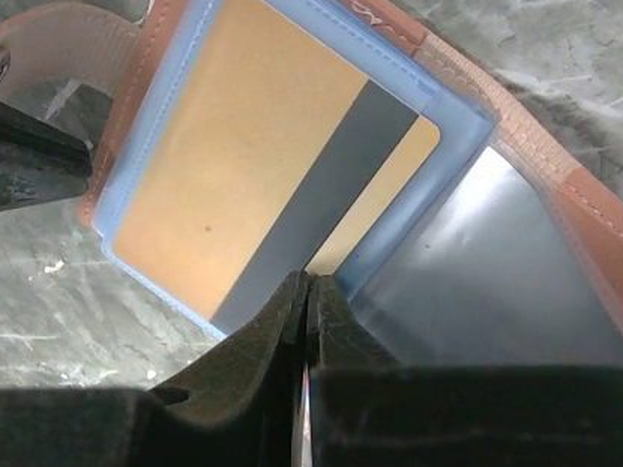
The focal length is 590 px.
The picture puts the point at (35, 192) at a depth of 0.154 meters.
The point at (182, 236) appears at a camera distance of 0.156 meters.
Measured from the camera, the point at (341, 277) is 0.144 meters away.
Along the camera's viewing axis, the point at (401, 60) is 0.119 meters out.
Measured from the camera, the point at (374, 140) is 0.125 meters away.
The point at (401, 60) and the point at (182, 236) are 0.073 meters apart.
The camera sees the point at (446, 99) at a depth of 0.118 meters.
